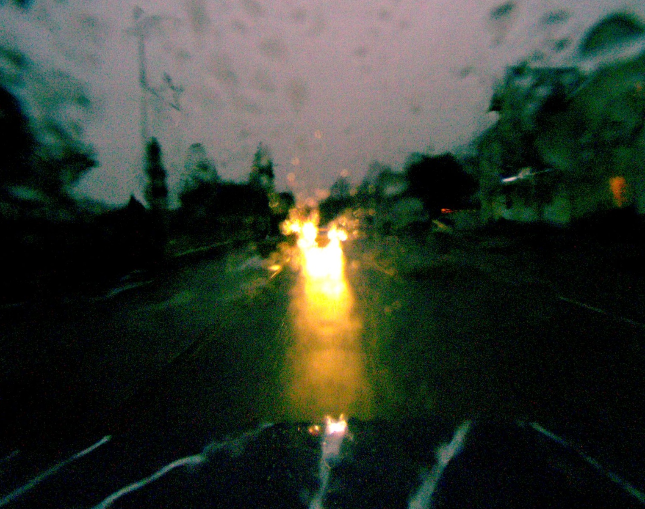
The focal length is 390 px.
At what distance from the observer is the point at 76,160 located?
336 inches

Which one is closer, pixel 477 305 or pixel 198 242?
pixel 477 305

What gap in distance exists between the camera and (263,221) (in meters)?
44.1

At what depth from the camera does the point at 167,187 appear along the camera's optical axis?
53.2 ft

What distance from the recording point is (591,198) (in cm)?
2396

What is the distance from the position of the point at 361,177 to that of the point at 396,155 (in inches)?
1812

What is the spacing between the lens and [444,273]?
1238cm

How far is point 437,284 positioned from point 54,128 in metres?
8.78

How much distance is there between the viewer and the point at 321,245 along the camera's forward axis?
2975 cm

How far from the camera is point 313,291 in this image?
31.8ft

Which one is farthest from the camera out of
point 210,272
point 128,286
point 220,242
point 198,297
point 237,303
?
point 220,242

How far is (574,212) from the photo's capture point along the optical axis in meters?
24.0

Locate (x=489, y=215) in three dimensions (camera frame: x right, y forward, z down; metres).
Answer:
(13.86, 31.34, -3.23)

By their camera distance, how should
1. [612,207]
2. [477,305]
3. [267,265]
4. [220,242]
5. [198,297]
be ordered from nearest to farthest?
[477,305] → [198,297] → [267,265] → [220,242] → [612,207]

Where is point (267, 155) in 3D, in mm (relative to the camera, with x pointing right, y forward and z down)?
(-9462, 65730, -17004)

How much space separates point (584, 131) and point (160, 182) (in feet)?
82.2

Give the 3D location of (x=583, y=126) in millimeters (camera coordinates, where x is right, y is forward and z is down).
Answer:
(16703, 23548, -8184)

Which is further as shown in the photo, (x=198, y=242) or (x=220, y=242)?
(x=220, y=242)

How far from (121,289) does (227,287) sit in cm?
253

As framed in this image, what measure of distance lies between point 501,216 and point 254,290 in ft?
93.3

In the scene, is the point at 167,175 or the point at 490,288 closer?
the point at 490,288

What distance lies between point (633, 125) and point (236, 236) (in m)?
27.3

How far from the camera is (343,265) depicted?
15.8 meters
